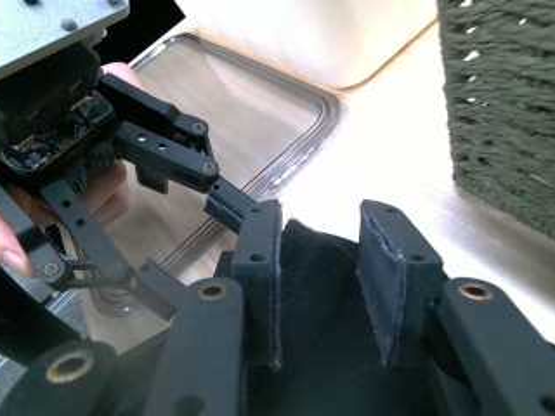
**Question:** Where along the depth axis is the sock @ column 314, row 347, counting from the camera?
**Answer:** Approx. 6.3 in

**Question:** Where along the depth axis is the spot at pixel column 248, row 170, counting from the camera?
**Answer:** Approx. 9.9 in

**Question:** Where along the depth axis is the spot at pixel column 337, row 259, counting from the camera?
**Answer:** Approx. 6.9 in

**Question:** Where along the depth axis is the spot at pixel column 522, row 163, counting from the camera?
**Answer:** Approx. 5.3 in

**Question:** Where along the depth axis is the spot at pixel column 444, row 354, counting from the camera?
**Answer:** Approx. 2.5 in

